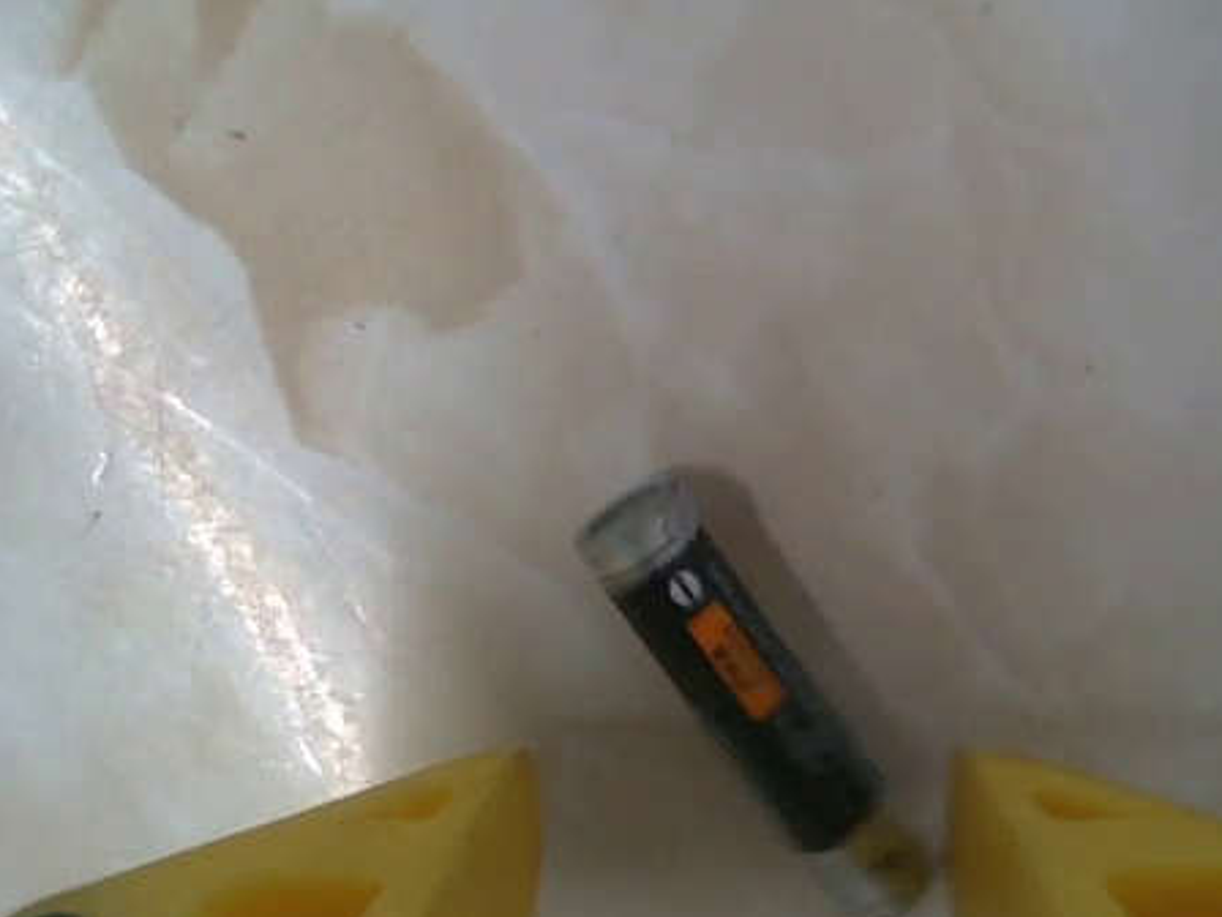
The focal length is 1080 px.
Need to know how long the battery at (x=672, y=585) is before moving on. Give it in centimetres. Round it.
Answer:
It's about 5 cm long.
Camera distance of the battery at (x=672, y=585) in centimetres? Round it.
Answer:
I'd say 9 cm.
